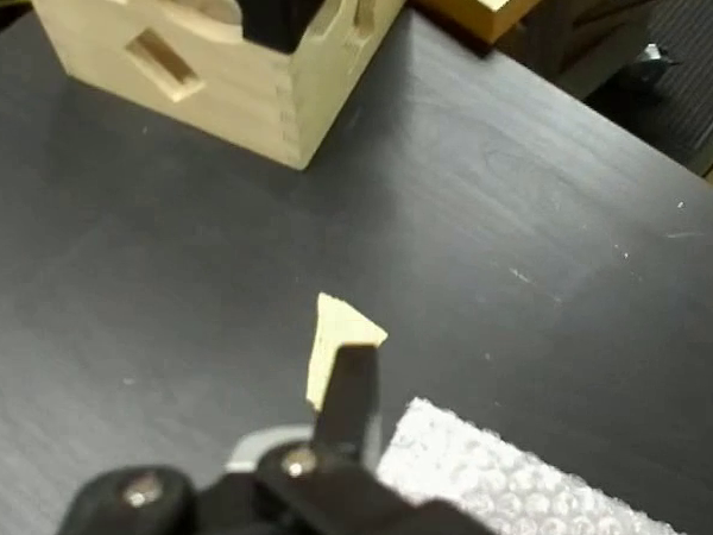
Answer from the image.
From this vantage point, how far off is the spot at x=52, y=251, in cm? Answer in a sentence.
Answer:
The depth of the spot at x=52, y=251 is 43.4cm.
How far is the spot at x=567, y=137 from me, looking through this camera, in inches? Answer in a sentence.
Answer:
The estimated depth of the spot at x=567, y=137 from the camera is 18.0in.
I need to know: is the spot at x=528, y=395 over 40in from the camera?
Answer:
nope
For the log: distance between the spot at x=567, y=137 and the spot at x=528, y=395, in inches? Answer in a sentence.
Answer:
The distance separating the spot at x=567, y=137 and the spot at x=528, y=395 is roughly 5.8in.
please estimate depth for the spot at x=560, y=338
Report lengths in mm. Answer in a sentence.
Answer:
The spot at x=560, y=338 lies at roughly 407mm from the camera.
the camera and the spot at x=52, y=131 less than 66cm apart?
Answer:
yep
